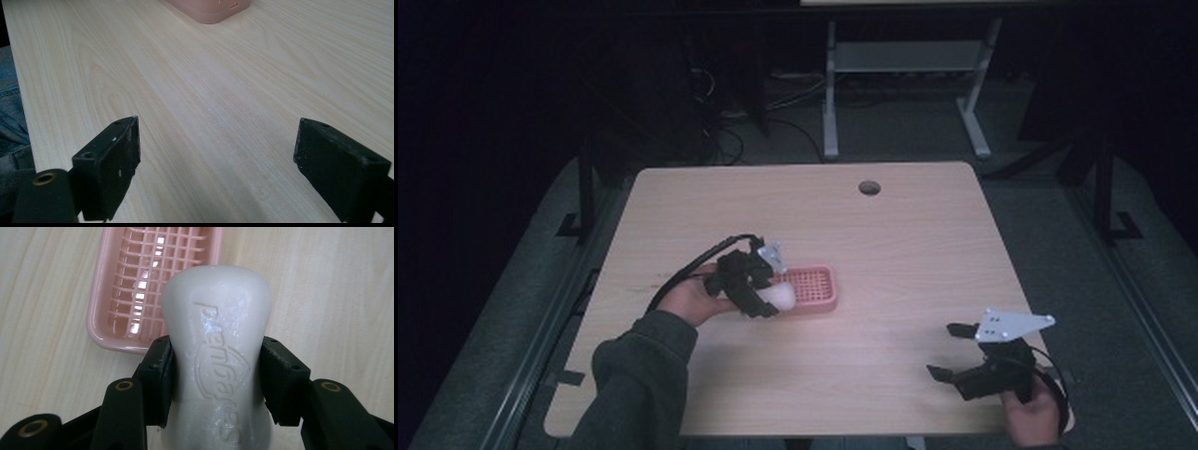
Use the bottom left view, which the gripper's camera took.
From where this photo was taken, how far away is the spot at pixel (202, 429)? 7.1 cm.
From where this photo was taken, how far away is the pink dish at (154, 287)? 15.8 cm.
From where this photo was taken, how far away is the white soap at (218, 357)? 7.4 cm.
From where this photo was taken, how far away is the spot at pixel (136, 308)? 15.5 cm.
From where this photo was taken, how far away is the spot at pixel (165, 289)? 8.7 cm.
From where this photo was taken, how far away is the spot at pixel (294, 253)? 17.1 cm.
